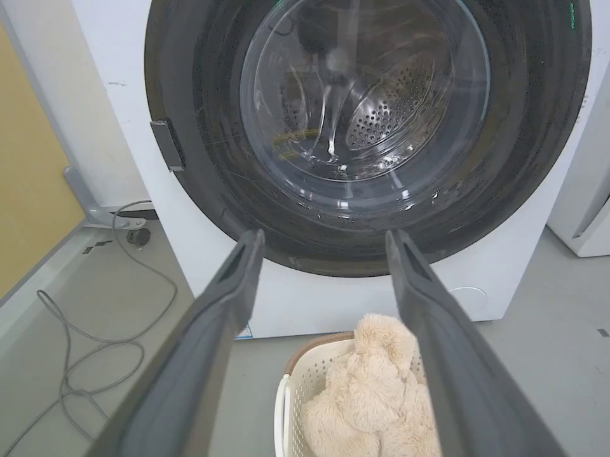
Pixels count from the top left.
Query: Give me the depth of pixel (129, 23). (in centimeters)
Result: Its depth is about 32.9 cm.
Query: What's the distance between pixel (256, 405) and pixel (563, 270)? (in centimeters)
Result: Around 80.1 cm.
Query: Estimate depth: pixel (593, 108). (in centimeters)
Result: Its depth is about 63.1 cm.
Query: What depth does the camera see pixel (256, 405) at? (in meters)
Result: Roughly 0.588 m.
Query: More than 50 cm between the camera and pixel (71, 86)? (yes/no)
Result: Yes
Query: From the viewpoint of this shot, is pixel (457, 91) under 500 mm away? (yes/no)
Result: Yes
